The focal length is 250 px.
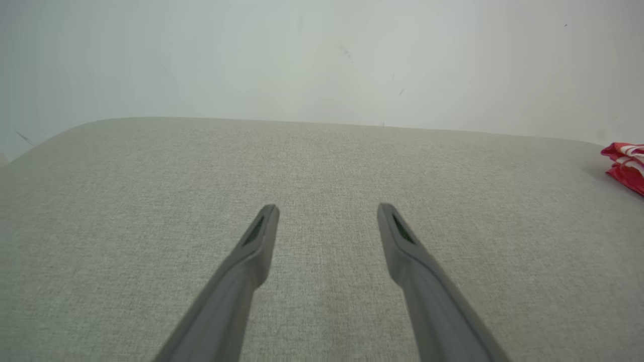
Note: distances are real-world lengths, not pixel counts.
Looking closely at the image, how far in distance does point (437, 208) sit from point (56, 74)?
882 mm

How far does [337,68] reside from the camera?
2.036ft

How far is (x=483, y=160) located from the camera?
0.33 meters

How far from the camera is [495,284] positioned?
0.18 metres

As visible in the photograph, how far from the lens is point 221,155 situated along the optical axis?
291mm

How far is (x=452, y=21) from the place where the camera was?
57.2cm

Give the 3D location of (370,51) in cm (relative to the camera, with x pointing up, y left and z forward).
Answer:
(30.8, -12.5, 60.3)

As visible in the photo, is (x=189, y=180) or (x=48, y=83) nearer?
(x=189, y=180)

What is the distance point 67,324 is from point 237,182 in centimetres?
15.1

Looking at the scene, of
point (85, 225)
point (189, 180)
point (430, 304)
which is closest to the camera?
point (430, 304)

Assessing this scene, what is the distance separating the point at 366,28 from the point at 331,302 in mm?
606

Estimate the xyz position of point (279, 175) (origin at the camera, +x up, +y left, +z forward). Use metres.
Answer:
(0.001, 0.042, 0.261)

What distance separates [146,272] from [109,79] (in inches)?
26.19

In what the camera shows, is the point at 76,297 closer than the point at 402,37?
Yes

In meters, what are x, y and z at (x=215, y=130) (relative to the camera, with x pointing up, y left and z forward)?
(0.066, 0.149, 0.354)

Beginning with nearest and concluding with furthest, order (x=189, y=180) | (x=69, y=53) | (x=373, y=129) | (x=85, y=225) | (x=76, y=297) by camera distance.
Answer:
(x=76, y=297) → (x=85, y=225) → (x=189, y=180) → (x=373, y=129) → (x=69, y=53)

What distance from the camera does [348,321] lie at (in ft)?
0.49

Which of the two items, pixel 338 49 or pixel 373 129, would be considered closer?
pixel 373 129

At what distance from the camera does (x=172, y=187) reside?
23.7cm

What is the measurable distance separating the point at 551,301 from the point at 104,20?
2.803 ft

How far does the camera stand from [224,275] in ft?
0.23

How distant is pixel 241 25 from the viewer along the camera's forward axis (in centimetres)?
55.2

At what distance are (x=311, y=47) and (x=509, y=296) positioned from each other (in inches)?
23.43
